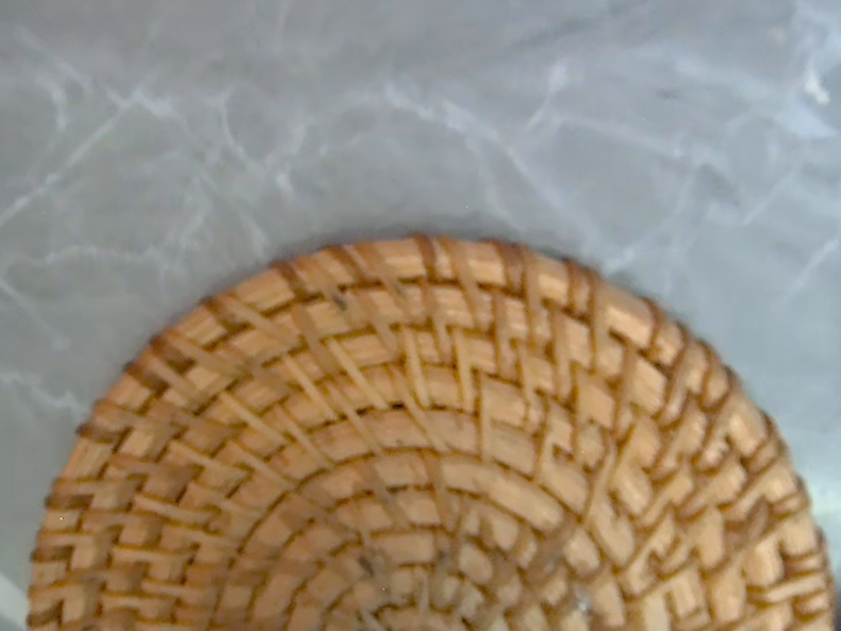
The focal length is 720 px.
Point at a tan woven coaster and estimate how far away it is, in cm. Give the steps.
Position in the image: (497, 491)
Edges: (29, 613), (833, 613)
Span in the image = 833 - 29 = 804 px
Actual span ~ 10.6 cm
Distance = focal length * actual span / span in the image = 720 * 10.6 / 804 = 9.5 cm
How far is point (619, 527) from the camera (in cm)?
9.2
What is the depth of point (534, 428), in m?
0.091
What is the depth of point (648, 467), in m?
0.091
